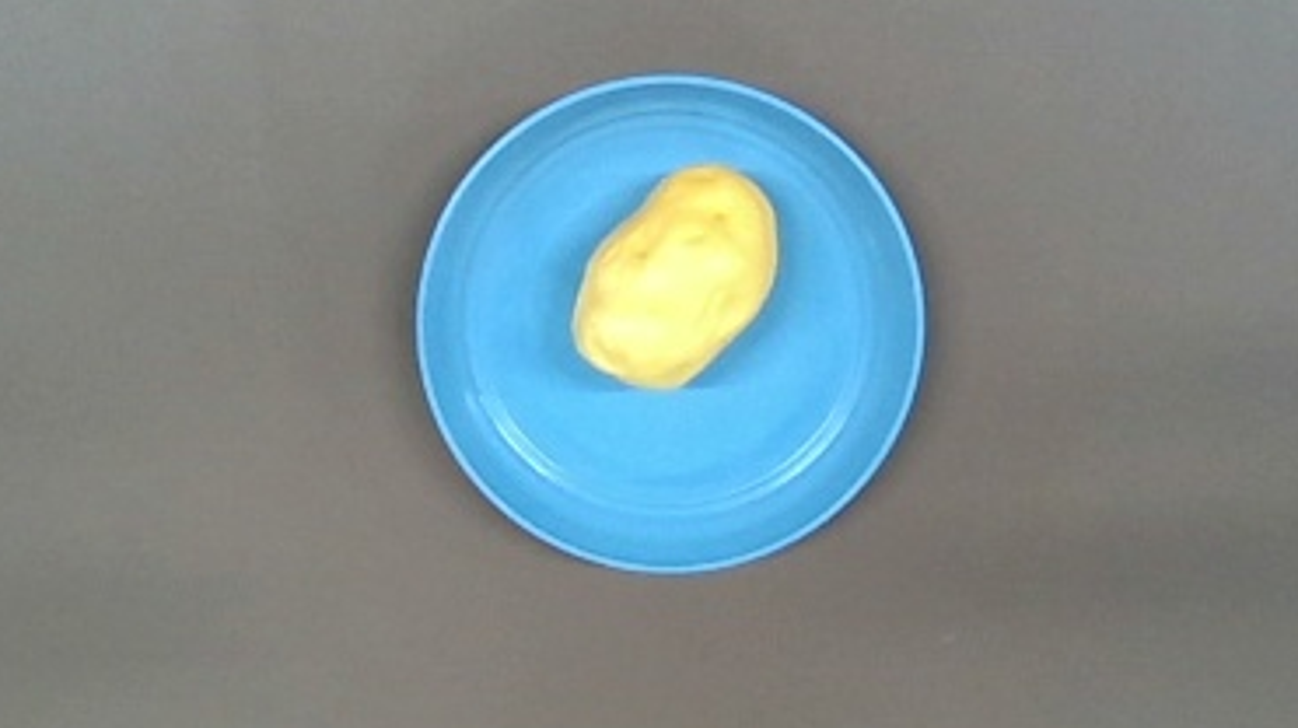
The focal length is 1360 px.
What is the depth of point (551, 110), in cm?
52.1
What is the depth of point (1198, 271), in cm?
55.3
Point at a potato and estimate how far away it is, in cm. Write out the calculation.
Location: (680, 274)
Endpoints: (593, 365), (766, 192)
Size in pixels = √((766 - 593)² + (365 - 192)²) = 245 px
Real size ≈ 9.3 cm
Distance from the camera = focal length · real size / size in pixels = 1360 · 9.3 / 245 = 51.6 cm
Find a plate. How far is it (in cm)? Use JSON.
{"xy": [544, 418], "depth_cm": 56.1}
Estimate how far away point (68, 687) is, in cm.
59.4
